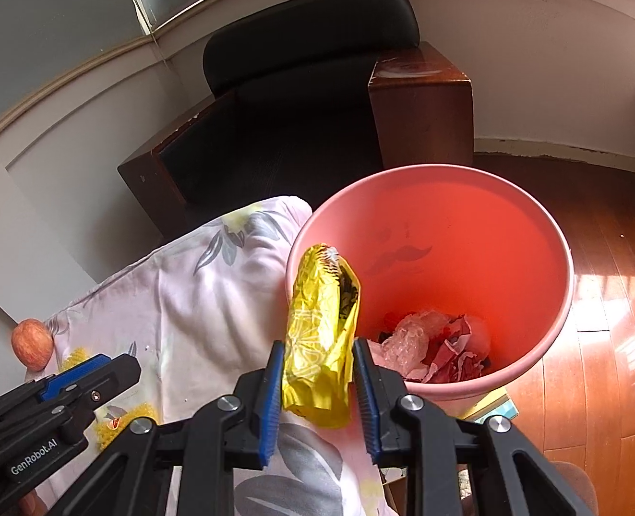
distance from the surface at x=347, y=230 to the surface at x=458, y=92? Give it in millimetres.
334

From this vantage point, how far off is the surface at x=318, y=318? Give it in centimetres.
11.8

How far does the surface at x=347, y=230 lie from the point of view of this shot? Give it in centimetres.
29.4

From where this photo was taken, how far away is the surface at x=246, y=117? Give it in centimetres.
96.9

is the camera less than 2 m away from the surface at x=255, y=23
yes

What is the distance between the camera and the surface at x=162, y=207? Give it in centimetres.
77.3

